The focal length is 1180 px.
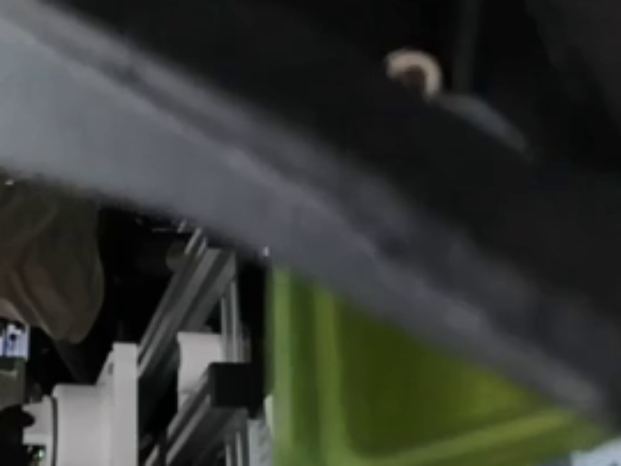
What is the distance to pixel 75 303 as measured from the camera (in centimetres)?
286.1

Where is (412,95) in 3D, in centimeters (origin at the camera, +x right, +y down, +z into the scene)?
(0.6, -0.8, 6.9)

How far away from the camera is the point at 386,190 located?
0.197 ft

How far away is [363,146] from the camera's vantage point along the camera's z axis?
0.207 ft

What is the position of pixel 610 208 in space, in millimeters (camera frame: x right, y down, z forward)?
(15, -1, 59)

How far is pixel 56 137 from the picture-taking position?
0.263ft

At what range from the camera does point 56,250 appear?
2855mm

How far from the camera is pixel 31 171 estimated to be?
85 millimetres

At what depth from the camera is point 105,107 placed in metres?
0.074

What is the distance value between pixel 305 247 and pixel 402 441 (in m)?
0.025

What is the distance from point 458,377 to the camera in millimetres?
83

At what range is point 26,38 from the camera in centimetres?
7.8

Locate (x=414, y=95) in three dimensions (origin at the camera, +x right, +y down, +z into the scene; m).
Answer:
(0.006, -0.008, 0.069)
